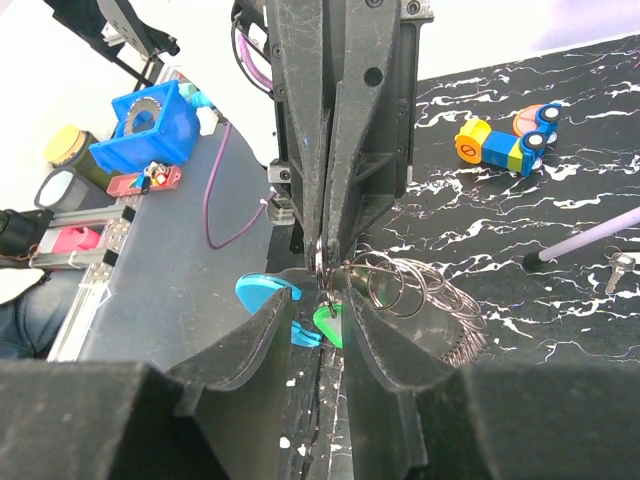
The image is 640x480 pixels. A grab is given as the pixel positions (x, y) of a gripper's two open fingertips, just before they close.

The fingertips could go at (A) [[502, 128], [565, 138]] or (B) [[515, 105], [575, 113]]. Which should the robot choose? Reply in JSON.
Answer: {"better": "A", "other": "slips"}

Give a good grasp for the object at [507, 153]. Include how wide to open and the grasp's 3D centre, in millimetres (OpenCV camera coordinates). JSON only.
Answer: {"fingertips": [[502, 126], [562, 140]], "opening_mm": 84, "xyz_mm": [298, -156, 550]}

